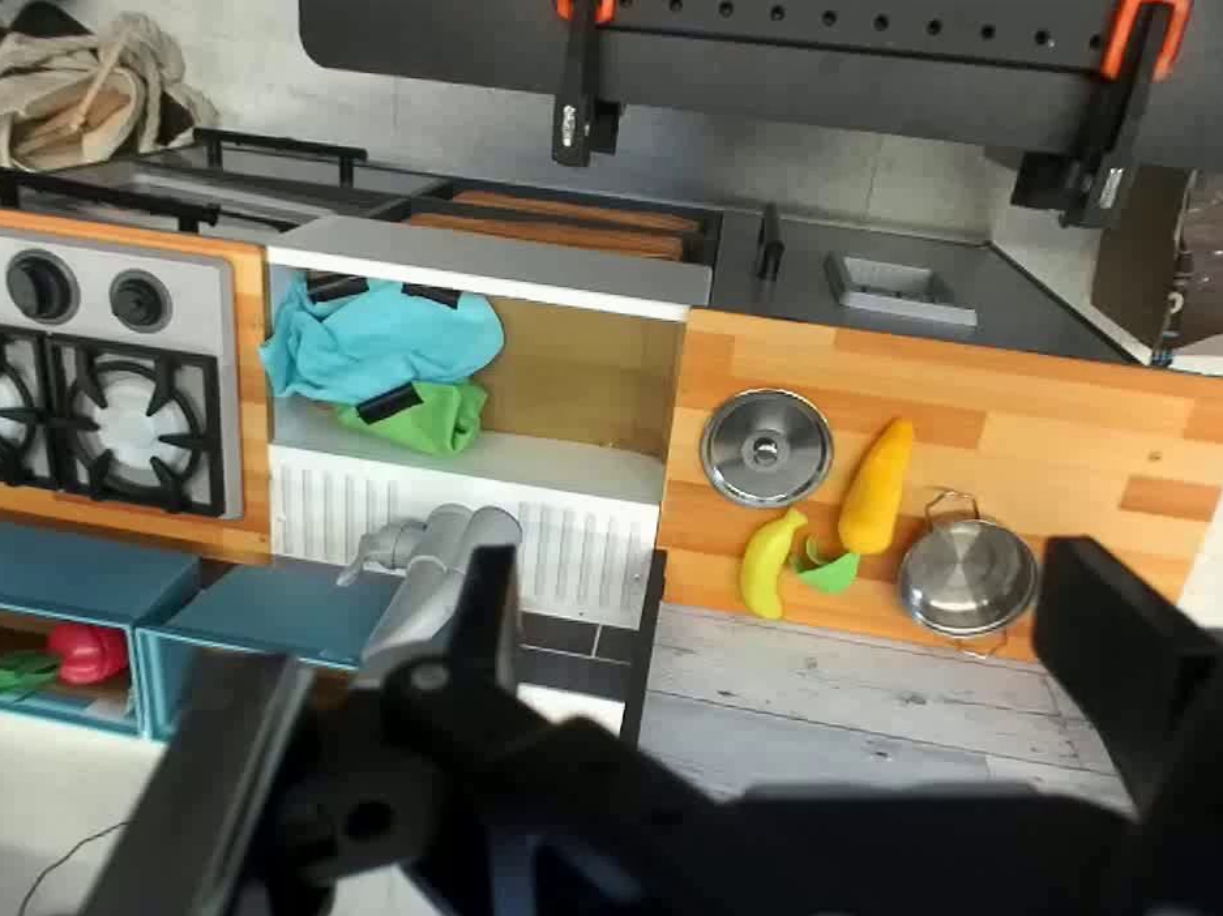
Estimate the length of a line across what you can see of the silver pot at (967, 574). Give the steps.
True span: about 8.8 cm
Edges: (967, 519), (967, 637)
Span in pixels = 637 - 519 = 118 px
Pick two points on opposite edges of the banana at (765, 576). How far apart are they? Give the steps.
True span: about 8.6 cm
Edges: (755, 615), (782, 514)
Span in pixels = sqrt((782 - 755)^2 + (615 - 514)^2) = 105 px
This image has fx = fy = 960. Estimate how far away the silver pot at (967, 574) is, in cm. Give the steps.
Depth = focal length * true span / span in pixels = 960 * 8.8 / 118 = 71.6 cm
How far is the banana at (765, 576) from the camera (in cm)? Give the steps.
Depth = focal length * true span / span in pixels = 960 * 8.6 / 105 = 78.6 cm
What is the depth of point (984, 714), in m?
0.686
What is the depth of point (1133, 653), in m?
0.132
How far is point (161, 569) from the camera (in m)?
0.833
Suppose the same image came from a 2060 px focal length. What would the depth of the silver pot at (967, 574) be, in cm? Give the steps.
Depth = focal length * true span / span in pixels = 2060 * 8.8 / 118 = 153.6 cm
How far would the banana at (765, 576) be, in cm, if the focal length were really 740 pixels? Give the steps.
Depth = focal length * true span / span in pixels = 740 * 8.6 / 105 = 60.6 cm
